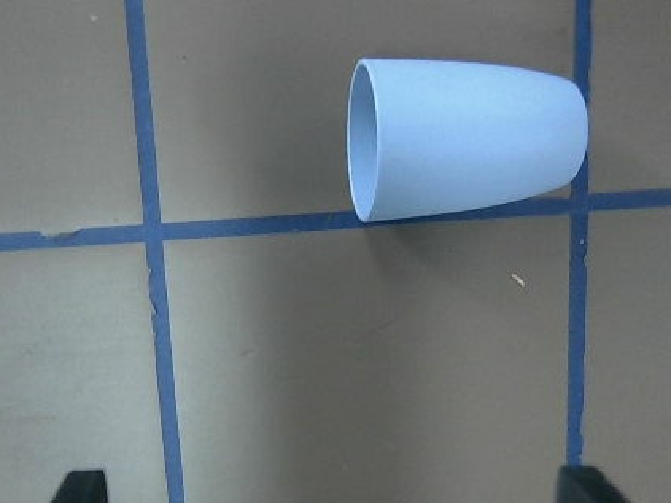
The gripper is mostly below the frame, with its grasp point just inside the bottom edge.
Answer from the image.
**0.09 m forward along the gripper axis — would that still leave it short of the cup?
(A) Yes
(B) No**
(A) Yes

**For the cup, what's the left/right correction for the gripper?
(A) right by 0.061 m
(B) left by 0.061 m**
(A) right by 0.061 m

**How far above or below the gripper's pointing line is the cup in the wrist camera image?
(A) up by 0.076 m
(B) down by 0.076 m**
(A) up by 0.076 m

